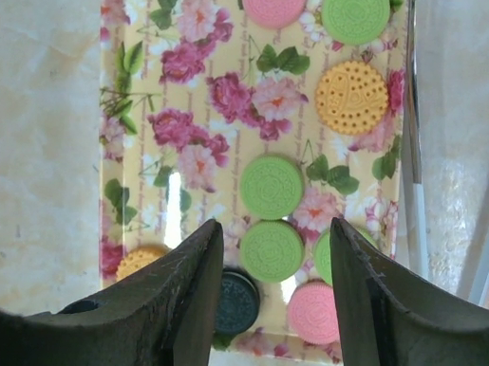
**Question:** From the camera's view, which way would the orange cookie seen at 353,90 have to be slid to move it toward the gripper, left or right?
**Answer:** left

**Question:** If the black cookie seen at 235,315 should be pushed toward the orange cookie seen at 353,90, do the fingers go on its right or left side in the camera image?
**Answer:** left

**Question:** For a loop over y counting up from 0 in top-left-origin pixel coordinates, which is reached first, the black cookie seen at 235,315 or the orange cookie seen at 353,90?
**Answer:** the orange cookie

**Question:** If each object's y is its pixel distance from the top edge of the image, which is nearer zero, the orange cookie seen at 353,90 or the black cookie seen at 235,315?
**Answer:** the orange cookie

